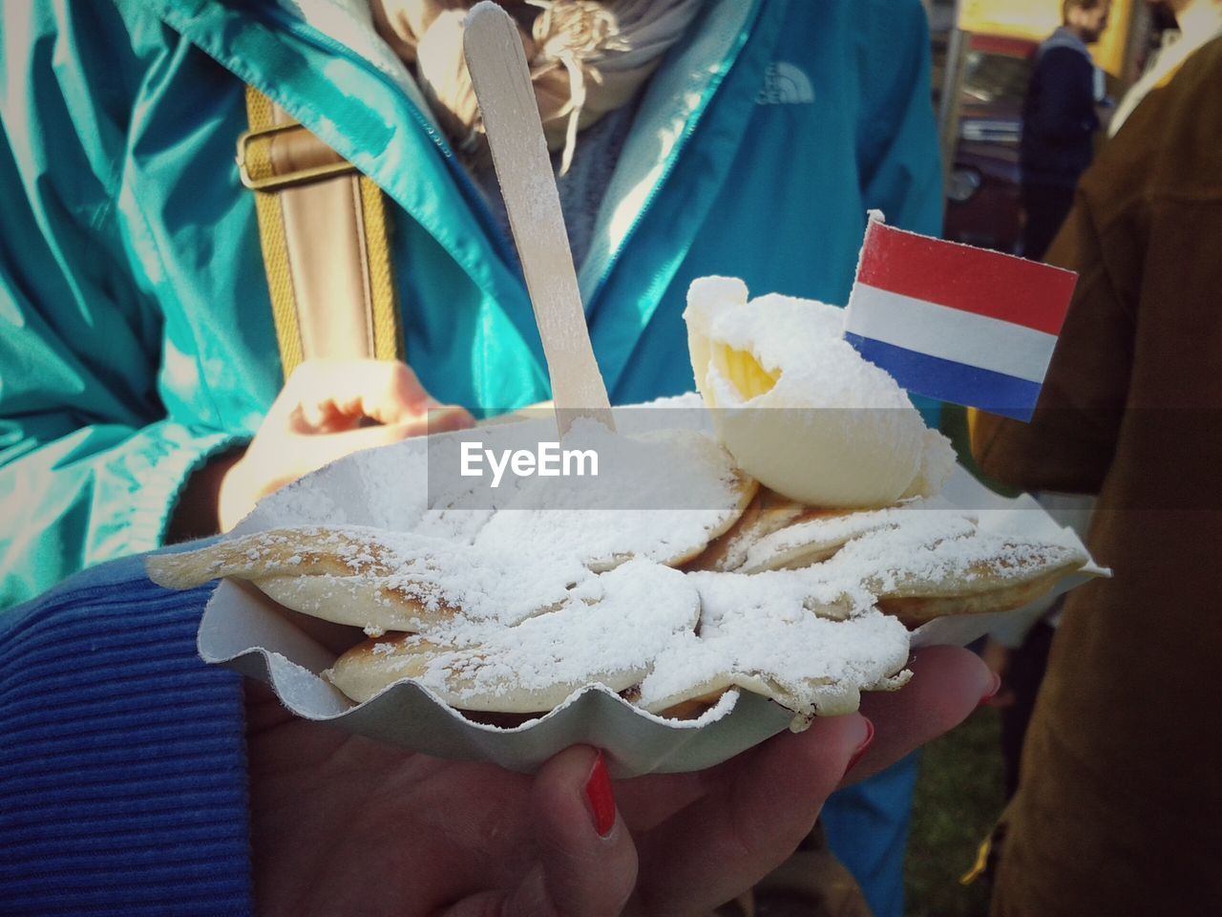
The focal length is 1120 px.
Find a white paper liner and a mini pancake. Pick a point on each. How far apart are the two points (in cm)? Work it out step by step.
White paper liner: at (571, 723), depth ≈ 19.3 cm
Mini pancake: at (370, 579), depth ≈ 20.8 cm
Difference across the image ≈ 4.4 cm
Depth difference = 20.8 − 19.3 = 1.5 cm
Straight-line distance = √(difference across the image² + depth difference²) = √(4.4² + 1.5²) = 4.6 cm
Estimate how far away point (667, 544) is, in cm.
22.8
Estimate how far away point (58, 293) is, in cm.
30.9
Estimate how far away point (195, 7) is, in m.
0.297
